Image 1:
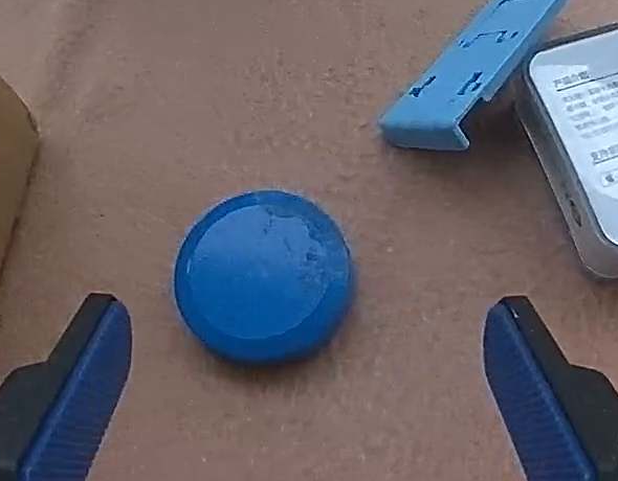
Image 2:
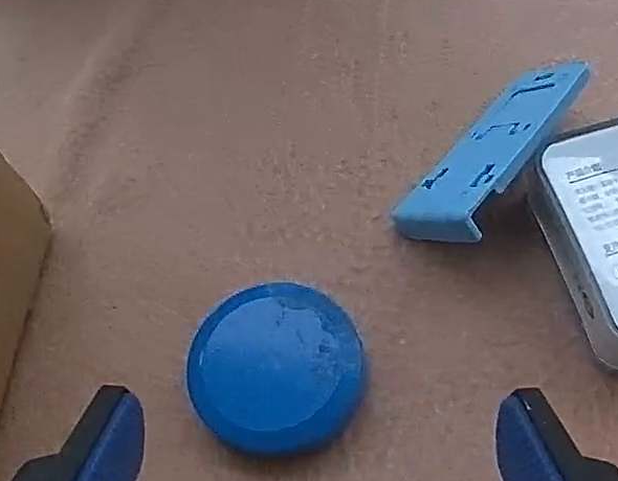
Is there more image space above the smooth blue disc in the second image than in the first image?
yes
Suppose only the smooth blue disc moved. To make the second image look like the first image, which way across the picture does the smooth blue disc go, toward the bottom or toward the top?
toward the top
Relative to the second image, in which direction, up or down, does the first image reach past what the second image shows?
down
